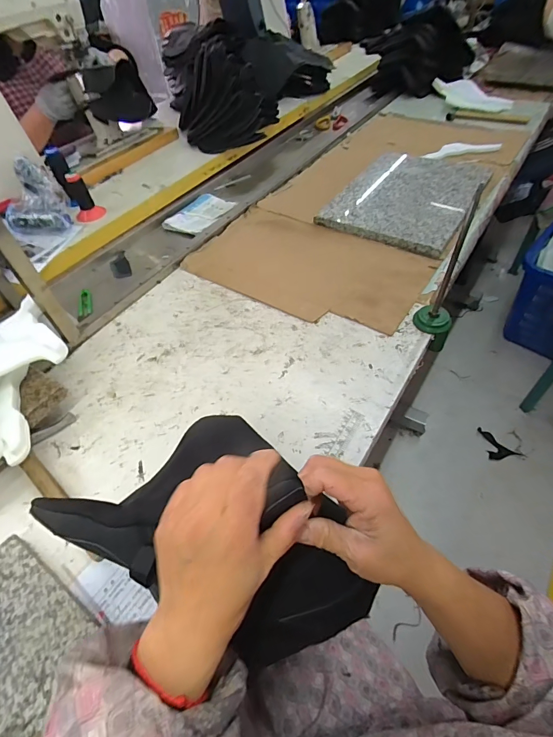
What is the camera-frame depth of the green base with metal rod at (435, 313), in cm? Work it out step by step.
Edge pixels: (483, 184), (421, 332)
True size parallel to the image plane ≈ 25.0 cm
Apparent size = √((483 − 421)² + (332 − 184)²) = 160 px
Focal length ≈ 370 px
Distance from the camera = focal length × true size / apparent size = 370 × 25.0 / 160 = 57.8 cm
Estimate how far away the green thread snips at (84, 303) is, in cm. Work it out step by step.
Edge pixels: (84, 289), (82, 321)
True size parallel to the image plane ≈ 6.5 cm
Apparent size = √((84 − 82)² + (321 − 289)²) = 32 px
Distance from the camera = focal length × true size / apparent size = 370 × 6.5 / 32 = 75.2 cm
